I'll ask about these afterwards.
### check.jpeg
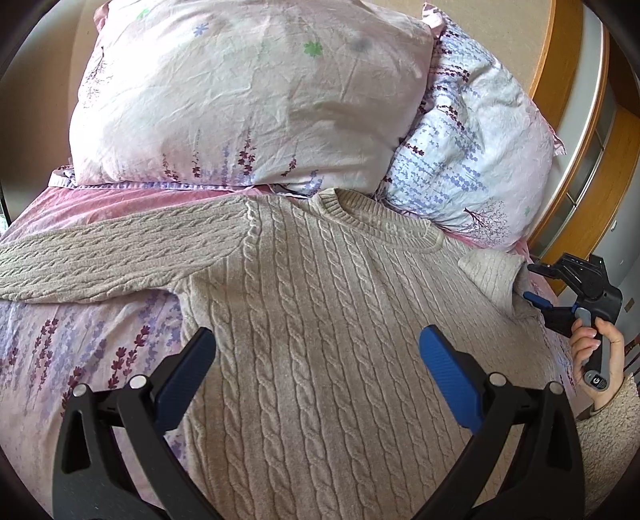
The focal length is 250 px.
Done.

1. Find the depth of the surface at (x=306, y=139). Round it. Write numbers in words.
Twenty-seven centimetres
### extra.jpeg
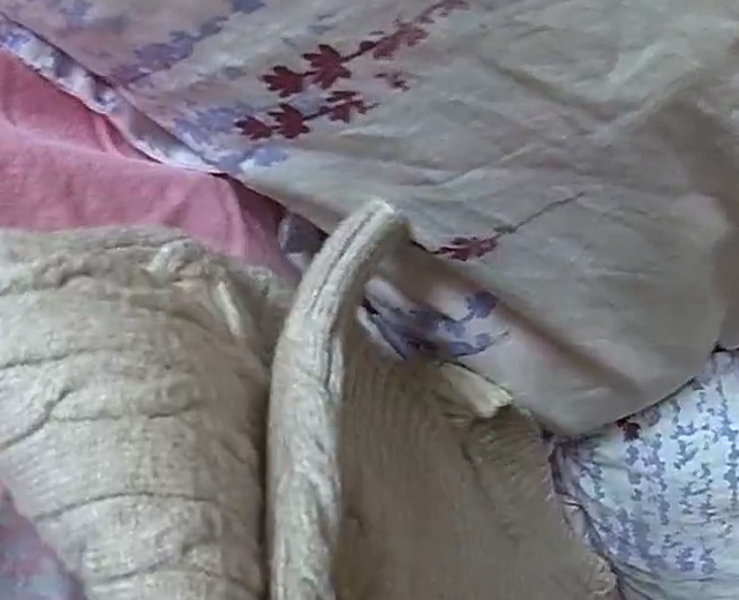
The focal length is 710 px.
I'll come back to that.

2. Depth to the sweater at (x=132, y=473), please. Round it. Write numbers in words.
Ten centimetres
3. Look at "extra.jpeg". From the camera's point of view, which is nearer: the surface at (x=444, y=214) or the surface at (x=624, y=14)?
The surface at (x=624, y=14)
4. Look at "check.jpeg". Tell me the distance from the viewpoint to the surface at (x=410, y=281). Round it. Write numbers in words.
Twenty-seven centimetres
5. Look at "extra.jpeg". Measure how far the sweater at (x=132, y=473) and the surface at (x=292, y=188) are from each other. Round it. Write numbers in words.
Nine centimetres
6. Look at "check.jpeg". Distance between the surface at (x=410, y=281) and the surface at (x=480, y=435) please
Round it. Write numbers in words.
Twenty-four centimetres
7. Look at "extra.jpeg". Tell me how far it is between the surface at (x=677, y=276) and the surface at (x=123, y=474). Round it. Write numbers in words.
Sixteen centimetres
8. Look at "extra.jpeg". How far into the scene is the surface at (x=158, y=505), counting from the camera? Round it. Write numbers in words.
Nine centimetres
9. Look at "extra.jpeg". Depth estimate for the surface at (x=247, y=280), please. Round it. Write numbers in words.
Fifteen centimetres
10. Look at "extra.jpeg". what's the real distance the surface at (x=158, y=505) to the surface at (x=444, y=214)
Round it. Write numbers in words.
Ten centimetres
